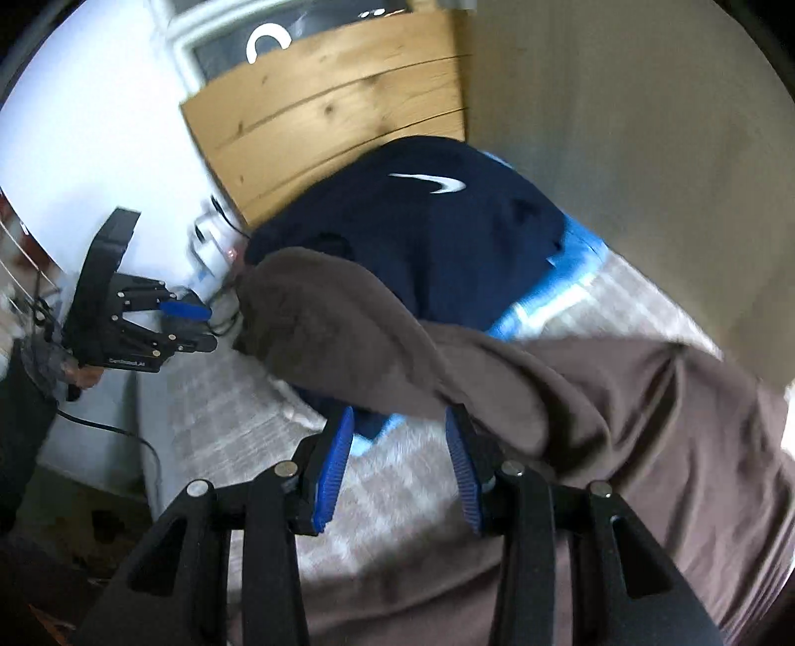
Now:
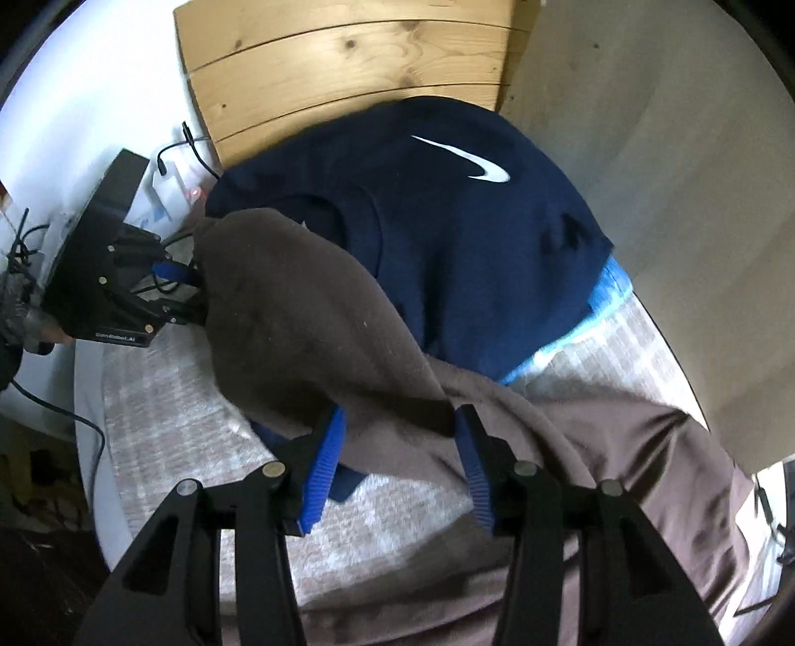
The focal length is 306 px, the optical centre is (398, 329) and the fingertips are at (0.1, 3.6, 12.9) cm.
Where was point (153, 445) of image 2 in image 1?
[219, 455]
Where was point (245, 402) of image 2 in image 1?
[298, 389]
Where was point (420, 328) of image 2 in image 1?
[413, 304]
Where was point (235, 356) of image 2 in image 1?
[284, 360]
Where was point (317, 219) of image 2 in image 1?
[328, 247]
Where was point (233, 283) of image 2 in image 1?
[275, 305]
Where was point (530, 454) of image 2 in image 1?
[529, 400]
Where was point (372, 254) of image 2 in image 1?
[373, 264]
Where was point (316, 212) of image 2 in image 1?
[327, 243]
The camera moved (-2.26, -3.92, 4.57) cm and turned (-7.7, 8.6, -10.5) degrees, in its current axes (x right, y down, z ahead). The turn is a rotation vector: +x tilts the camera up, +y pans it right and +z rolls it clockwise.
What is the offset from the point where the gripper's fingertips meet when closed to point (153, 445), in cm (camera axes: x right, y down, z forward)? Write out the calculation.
Same point in image 1: (219, 455)
Lens distortion: too large to triangulate
Depth ≈ 17.1 cm
Right of the camera ≈ -19.4 cm
Down from the camera ≈ 9.2 cm
Offset = (right, down, depth) - fingertips = (-19.4, 9.2, 17.1) - (0.1, 3.6, 12.9) = (-19.5, 5.6, 4.2) cm
Would the fingertips close on that exact spot? no
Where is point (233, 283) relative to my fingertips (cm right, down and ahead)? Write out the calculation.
Same point in image 1: (275, 305)
Lens distortion: large, but it mostly cancels out here
With the camera's turn undone = (275, 305) rotated by (7.7, -8.6, 10.5) degrees = (225, 231)
Disparity in y = 231 - 283 = -52 px
Pixels from centre = 231 - 329 = -98 px
Depth = (focal length * move down - pixels from centre * move ahead) / disparity = (306 * (-3.92) - (-98) * 4.57) / (-52) = (-1199.52 - (-447.86)) / (-52) = -751.66 / (-52) = 14.5 cm
Right of the camera ≈ -8.8 cm
Down from the camera ≈ -2.4 cm
Offset = (right, down, depth) - fingertips = (-8.8, -2.4, 14.5) - (0.1, 3.6, 12.9) = (-8.9, -6.0, 1.6) cm
Would the fingertips close on that exact spot? no
